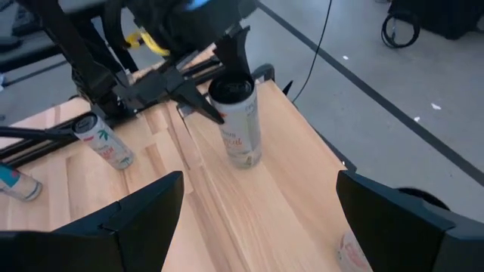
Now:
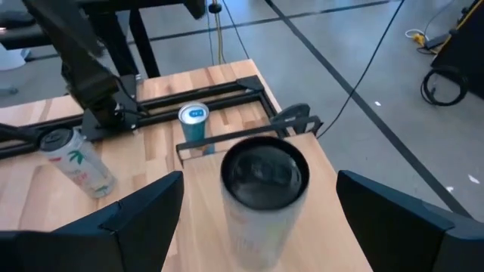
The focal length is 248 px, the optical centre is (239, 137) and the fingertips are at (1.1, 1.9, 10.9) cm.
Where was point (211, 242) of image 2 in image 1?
[216, 162]
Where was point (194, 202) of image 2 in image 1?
[199, 142]
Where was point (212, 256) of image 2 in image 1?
[218, 170]
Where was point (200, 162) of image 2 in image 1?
[196, 117]
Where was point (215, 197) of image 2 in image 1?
[212, 136]
